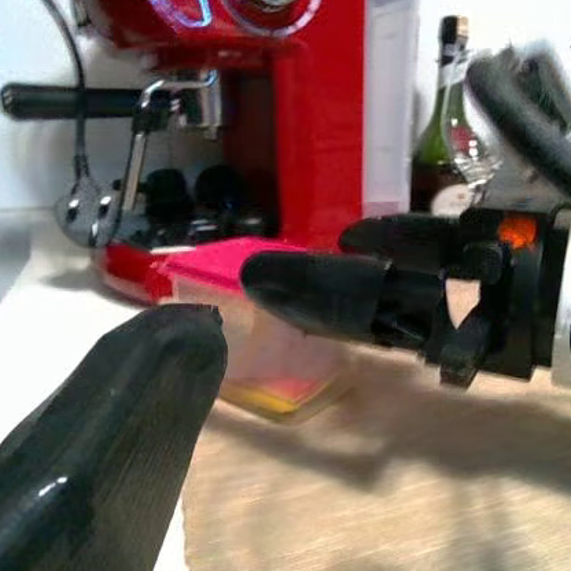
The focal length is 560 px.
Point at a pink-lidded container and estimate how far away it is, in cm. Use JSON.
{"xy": [284, 374], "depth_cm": 26.3}
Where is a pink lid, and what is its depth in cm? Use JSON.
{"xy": [214, 264], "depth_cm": 27.8}
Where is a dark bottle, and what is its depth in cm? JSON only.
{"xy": [439, 191], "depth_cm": 59.7}
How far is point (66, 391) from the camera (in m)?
0.066
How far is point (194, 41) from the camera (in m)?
0.376
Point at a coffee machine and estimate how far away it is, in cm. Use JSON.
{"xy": [275, 41], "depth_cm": 39.3}
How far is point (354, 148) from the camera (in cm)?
43.9
